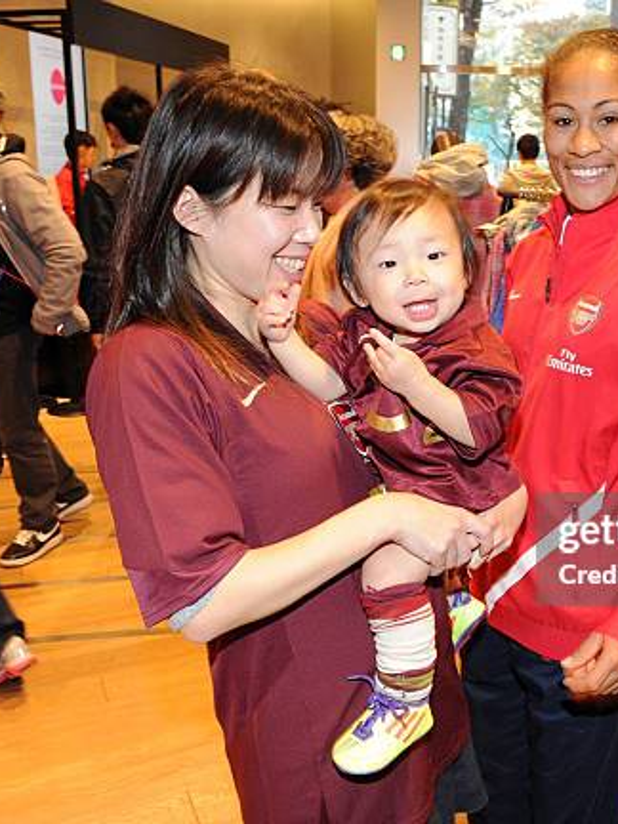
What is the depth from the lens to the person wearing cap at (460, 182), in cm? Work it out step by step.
Edges: (427, 155), (494, 220)
Actual span across the view: about 32.3 cm
Apparent span = sqrt((494 - 427)^2 + (220 - 155)^2) = 93 px
Focal length: about 900 px
Distance from the camera = focal length * actual span / apparent span = 900 * 32.3 / 93 = 312.6 cm
